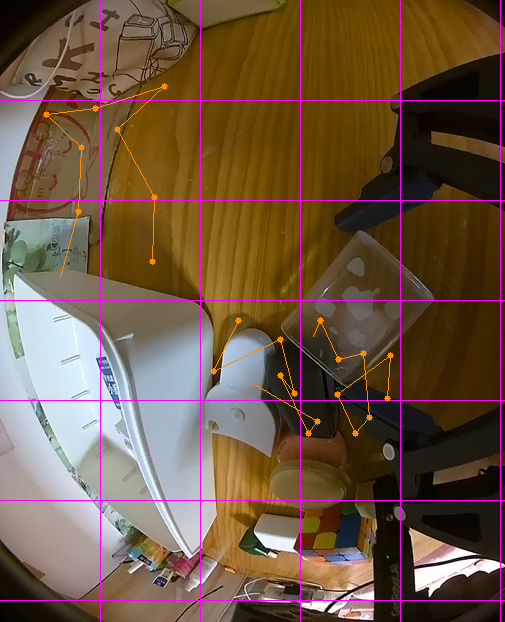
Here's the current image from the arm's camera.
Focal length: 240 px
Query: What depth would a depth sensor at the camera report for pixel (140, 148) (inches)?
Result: 6.0 inches, roughly.
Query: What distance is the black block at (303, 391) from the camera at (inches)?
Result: The camera is 4.7 inches from the black block at (303, 391).
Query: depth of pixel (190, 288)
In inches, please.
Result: Somewhere near 6.2 inches.
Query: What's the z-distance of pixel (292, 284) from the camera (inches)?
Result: It's about 5.3 inches away.
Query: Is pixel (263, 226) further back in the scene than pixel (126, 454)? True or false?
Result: false
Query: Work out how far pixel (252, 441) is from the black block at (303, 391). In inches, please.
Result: Roughly 2.5 inches.
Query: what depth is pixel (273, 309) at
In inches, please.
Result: The camera is 5.6 inches from pixel (273, 309).
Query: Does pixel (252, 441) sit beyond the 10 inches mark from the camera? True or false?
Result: false
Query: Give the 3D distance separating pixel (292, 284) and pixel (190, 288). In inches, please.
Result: My estimate is 2.8 inches.
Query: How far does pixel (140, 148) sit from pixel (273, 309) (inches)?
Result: 7.3 inches or so.
